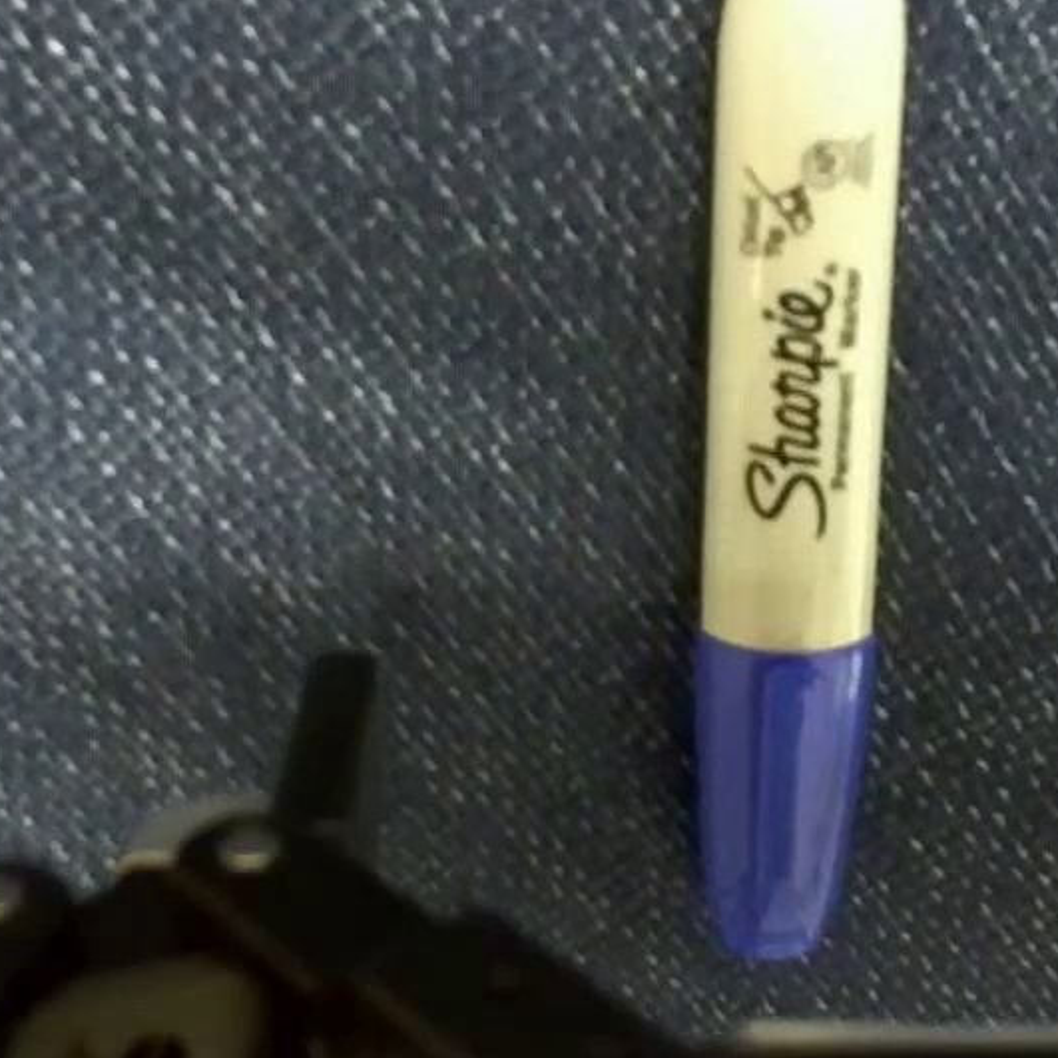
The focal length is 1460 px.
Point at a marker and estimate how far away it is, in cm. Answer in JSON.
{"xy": [813, 12], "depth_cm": 15.3}
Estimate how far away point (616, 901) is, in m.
0.216
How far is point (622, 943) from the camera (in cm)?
21.9
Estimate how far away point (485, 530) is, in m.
0.191
